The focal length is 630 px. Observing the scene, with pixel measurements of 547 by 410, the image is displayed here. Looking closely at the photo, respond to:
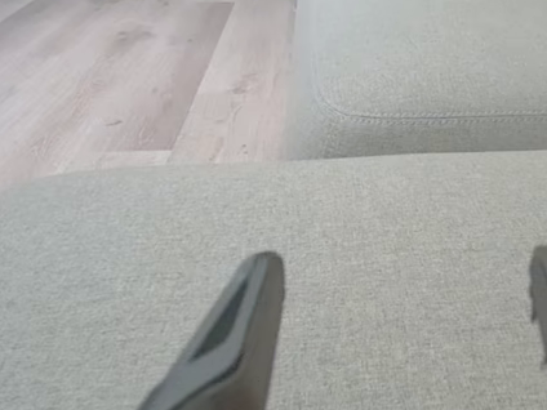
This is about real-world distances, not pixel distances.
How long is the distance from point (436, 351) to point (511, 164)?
213 mm

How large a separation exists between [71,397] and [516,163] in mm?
318

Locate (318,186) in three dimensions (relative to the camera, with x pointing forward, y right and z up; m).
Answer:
(0.420, 0.030, 0.012)

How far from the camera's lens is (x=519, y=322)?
10.84 inches

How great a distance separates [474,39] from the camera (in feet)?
2.295

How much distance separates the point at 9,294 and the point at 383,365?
0.661 ft

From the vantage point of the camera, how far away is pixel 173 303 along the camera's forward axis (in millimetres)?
324

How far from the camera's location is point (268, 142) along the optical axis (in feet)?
4.485

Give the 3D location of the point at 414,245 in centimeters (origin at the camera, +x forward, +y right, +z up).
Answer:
(34.0, 7.8, -2.2)

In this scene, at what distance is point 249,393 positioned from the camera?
0.085 metres

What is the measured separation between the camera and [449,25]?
2.464ft

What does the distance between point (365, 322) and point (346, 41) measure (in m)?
0.532

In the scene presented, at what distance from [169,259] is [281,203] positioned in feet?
0.267

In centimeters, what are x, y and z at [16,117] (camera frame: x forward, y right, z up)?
(154.3, -56.3, 19.5)

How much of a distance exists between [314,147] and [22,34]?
5.694 ft

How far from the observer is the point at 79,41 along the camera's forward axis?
6.687ft

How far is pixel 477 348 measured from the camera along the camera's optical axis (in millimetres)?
267

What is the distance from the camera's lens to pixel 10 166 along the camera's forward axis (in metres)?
1.337

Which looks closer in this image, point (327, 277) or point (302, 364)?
point (302, 364)
